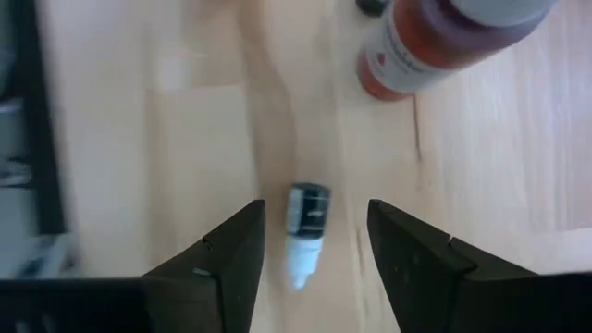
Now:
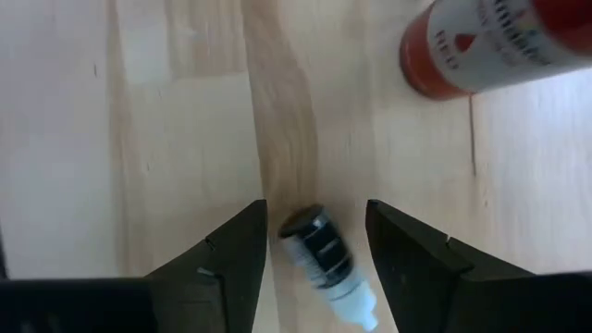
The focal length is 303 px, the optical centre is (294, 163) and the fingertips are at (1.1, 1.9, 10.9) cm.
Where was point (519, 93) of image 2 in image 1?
[452, 91]
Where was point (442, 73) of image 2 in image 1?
[379, 79]
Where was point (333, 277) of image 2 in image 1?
[310, 234]
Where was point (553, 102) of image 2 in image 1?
[482, 95]
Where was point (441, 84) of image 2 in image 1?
[381, 88]
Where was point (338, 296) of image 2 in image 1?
[308, 249]
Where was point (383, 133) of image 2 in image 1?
[346, 128]
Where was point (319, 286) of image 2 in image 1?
[294, 232]
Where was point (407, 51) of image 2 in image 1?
[360, 65]
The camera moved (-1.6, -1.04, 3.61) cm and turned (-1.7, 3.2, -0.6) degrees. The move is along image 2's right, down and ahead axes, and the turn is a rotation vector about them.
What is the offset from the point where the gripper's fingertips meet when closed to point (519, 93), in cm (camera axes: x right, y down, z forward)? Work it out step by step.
Match in image 1: (452, 91)
Lens distortion: small
Without the rotation = (452, 91) rotated by (1.7, -3.2, 0.6) degrees = (433, 85)
Disparity in x = 433 - 519 = -86 px
Pixels from centre = 433 - 294 = 139 px
Depth = (focal length · move right - pixels from centre · move ahead) / disparity = (303 · (-1.6) - 139 · 3.61) / (-86) = (-484.8 - 501.79) / (-86) = -986.59 / (-86) = 11.5 cm
Right of the camera ≈ 8.7 cm
Down from the camera ≈ -2.7 cm
Offset = (right, down, depth) - fingertips = (8.7, -2.7, 11.5) - (1.1, 1.9, 10.9) = (7.6, -4.6, 0.6) cm
Between the fingers? no
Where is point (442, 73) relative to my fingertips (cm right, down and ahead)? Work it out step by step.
Match in image 1: (379, 79)
Lens distortion: small
Without the rotation = (379, 79) rotated by (1.7, -3.2, 0.6) degrees = (363, 71)
Disparity in x = 363 - 442 = -79 px
Pixels from centre = 363 - 294 = 69 px
Depth = (focal length · move right - pixels from centre · move ahead) / disparity = (303 · (-1.6) - 69 · 3.61) / (-79) = (-484.8 - 249.09) / (-79) = -733.89 / (-79) = 9.3 cm
Right of the camera = (x - centre x) · depth / focal length = (442 - 294) · 9.3 / 303 = 4.5 cm
Down from the camera = (y - centre y) · depth / focal length = (73 - 163) · 9.3 / 303 = -2.8 cm
Offset = (right, down, depth) - fingertips = (4.5, -2.8, 9.3) - (1.1, 1.9, 10.9) = (3.4, -4.7, -1.6) cm
Between the fingers? no
